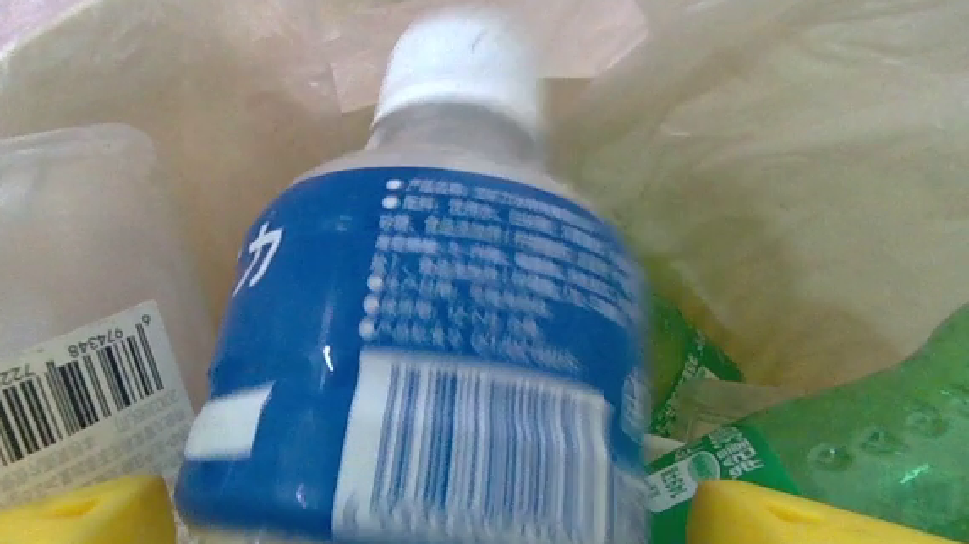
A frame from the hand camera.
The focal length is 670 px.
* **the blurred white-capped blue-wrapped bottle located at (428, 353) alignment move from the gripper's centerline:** Left 0.0 cm, up 3.1 cm.
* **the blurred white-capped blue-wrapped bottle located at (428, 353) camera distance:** 7.5 cm.
